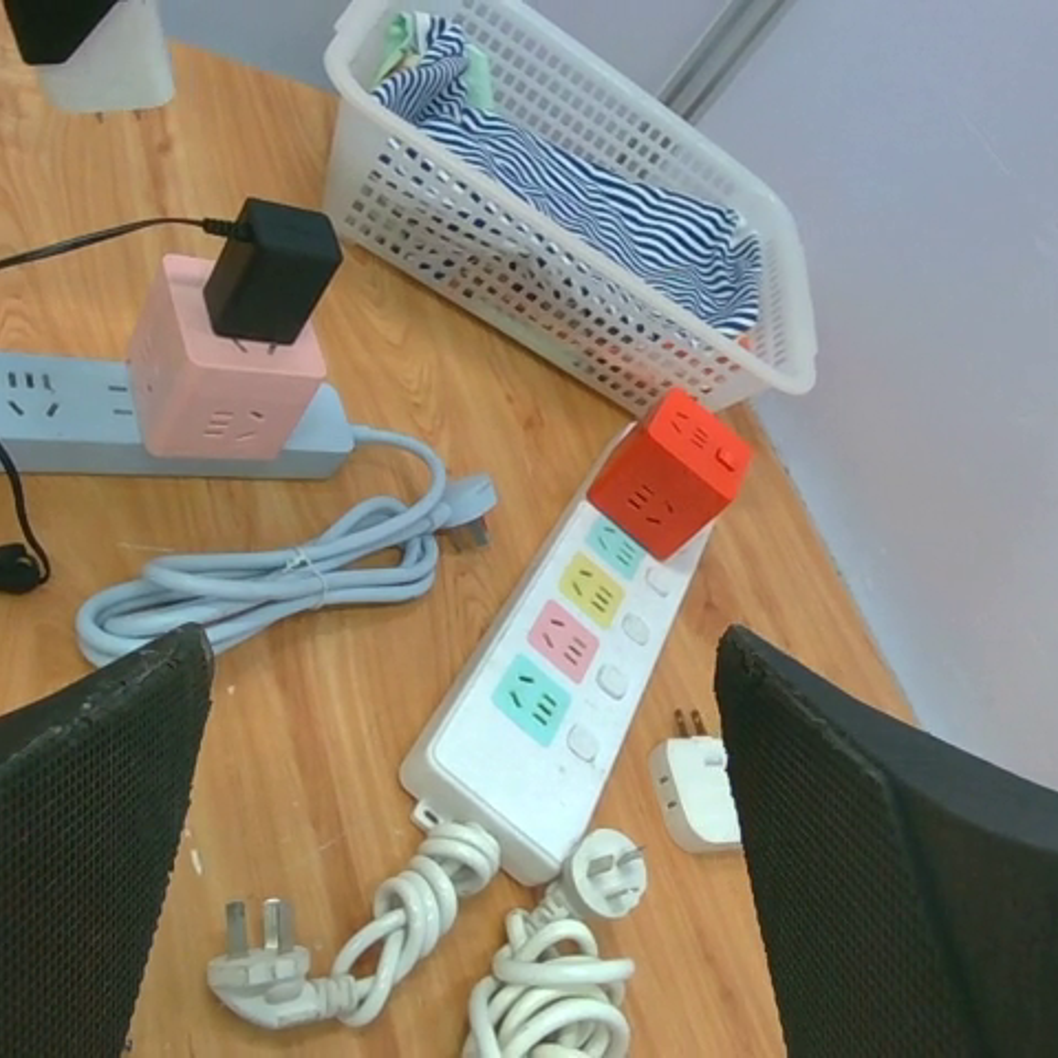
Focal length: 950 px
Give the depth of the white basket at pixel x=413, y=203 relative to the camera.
roughly 0.541m
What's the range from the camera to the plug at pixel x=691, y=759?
roughly 0.482m
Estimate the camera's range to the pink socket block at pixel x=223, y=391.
roughly 0.372m
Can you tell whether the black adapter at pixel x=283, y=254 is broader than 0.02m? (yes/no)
yes
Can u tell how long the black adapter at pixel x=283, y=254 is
roughly 0.055m
